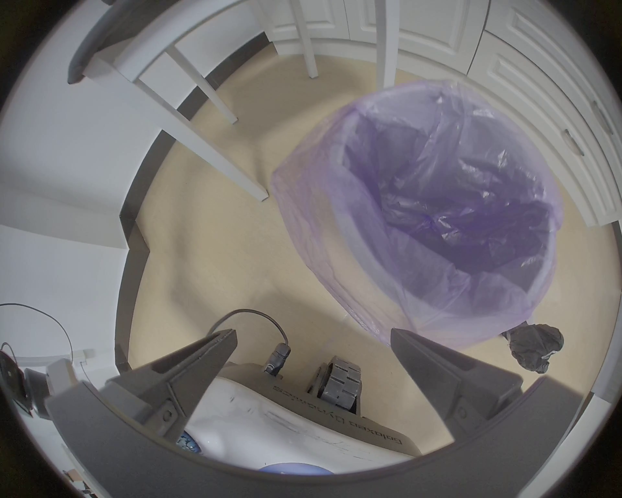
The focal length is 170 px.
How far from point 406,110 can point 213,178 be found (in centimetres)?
54.2

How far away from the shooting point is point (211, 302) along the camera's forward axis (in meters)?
0.419

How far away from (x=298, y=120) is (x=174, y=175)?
0.548 m

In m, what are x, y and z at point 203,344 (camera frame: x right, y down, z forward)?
(-0.048, 0.043, 0.062)

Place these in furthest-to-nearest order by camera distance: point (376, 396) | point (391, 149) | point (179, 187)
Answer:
point (179, 187)
point (376, 396)
point (391, 149)

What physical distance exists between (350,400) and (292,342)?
18.5 cm

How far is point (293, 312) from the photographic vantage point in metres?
0.359

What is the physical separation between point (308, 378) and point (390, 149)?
45.7 cm

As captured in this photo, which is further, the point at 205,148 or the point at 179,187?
the point at 179,187

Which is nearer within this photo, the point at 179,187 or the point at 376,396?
the point at 376,396

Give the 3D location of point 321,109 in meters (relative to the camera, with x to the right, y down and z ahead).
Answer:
(0.033, -0.408, 0.403)

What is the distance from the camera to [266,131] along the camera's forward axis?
0.440m

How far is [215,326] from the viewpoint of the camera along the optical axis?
0.407 meters

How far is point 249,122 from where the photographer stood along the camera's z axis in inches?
18.32

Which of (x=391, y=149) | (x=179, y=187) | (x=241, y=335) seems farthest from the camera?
(x=179, y=187)

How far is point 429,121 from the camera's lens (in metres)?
0.126

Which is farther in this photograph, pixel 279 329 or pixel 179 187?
pixel 179 187

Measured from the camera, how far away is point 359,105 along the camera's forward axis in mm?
120

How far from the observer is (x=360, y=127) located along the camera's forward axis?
0.125 metres

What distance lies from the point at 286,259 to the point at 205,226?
0.287 m

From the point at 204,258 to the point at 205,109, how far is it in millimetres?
711

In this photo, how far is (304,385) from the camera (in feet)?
1.096

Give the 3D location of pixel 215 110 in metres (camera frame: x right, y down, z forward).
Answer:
(-0.411, -0.599, 0.534)
